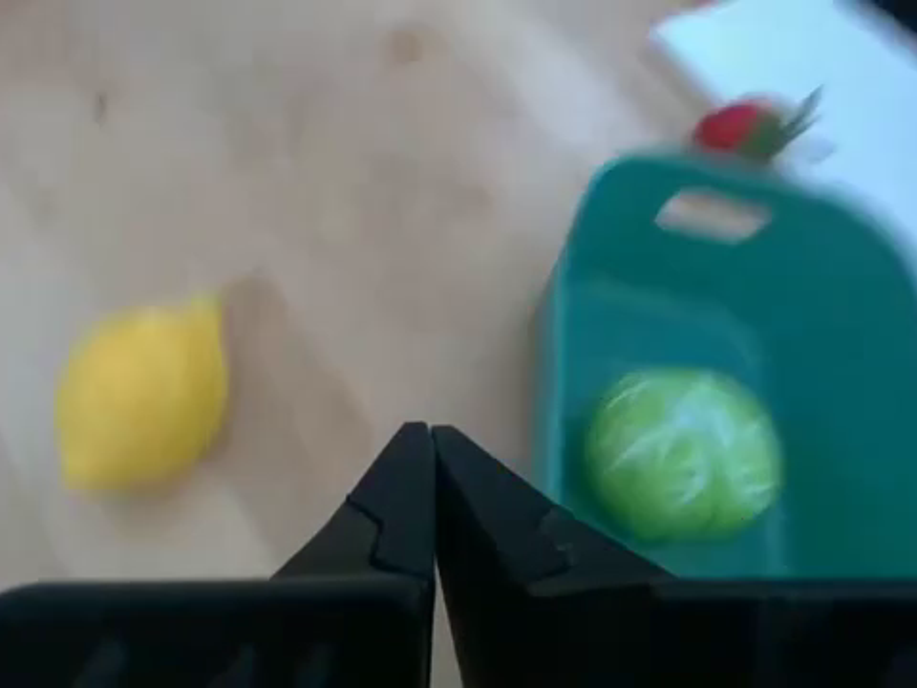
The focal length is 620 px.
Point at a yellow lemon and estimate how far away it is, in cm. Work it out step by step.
Pixel: (148, 375)
Opposite edges: (55, 406), (226, 385)
Size in the image = √((226 − 55)² + (406 − 385)²) = 172 px
Actual size ≈ 4.1 cm
Distance from the camera = focal length × actual size ÷ size in the image = 620 × 4.1 ÷ 172 = 14.8 cm
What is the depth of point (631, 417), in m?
0.166
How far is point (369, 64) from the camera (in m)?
0.254
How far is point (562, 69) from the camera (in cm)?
27.0
